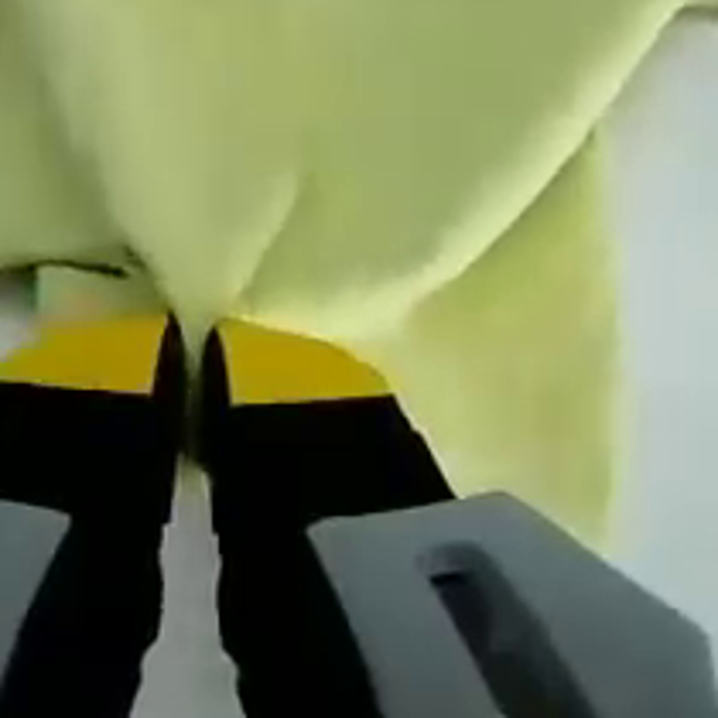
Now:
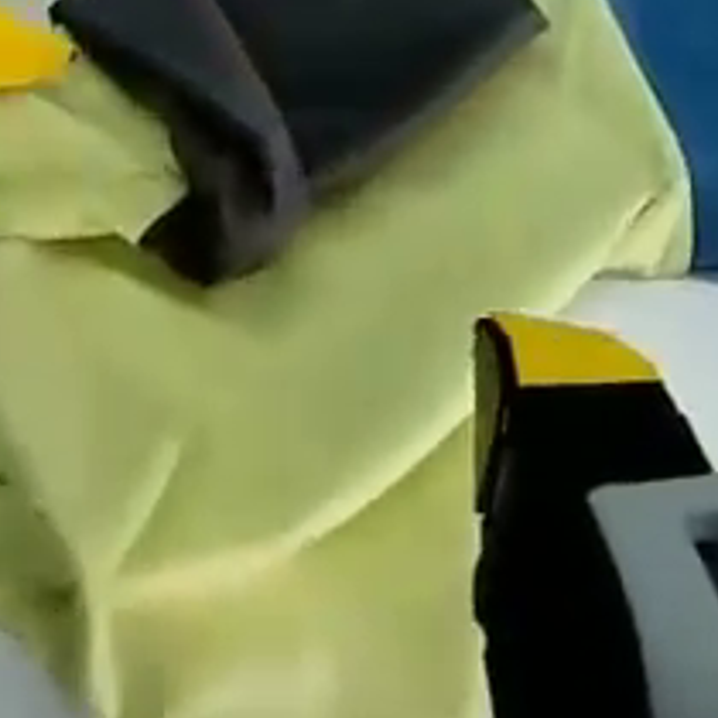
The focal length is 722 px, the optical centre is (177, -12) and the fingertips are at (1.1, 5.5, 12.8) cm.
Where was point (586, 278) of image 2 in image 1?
[668, 16]
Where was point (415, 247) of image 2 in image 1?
out of view
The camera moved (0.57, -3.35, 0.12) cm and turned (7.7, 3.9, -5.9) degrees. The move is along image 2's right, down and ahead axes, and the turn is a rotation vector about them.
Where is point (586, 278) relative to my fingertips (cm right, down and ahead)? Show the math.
Same point in image 1: (668, 16)
Lens distortion: too large to triangulate
Estimated depth ≈ 13.9 cm
Right of the camera ≈ 9.5 cm
Down from the camera ≈ 6.8 cm
From the fingertips = (right, down, depth) - fingertips = (9.5, 6.8, 13.9) - (1.1, 5.5, 12.8) = (8.4, 1.3, 1.1) cm
Between the fingers? no
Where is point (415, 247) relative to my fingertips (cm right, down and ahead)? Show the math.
Same point in image 1: out of view, so can't triangulate
Estimated depth ≈ 17.2 cm
Right of the camera ≈ 6.2 cm
Down from the camera ≈ 6.7 cm
From the fingertips = (right, down, depth) - fingertips = (6.2, 6.7, 17.2) - (1.1, 5.5, 12.8) = (5.1, 1.2, 4.4) cm
Between the fingers? no
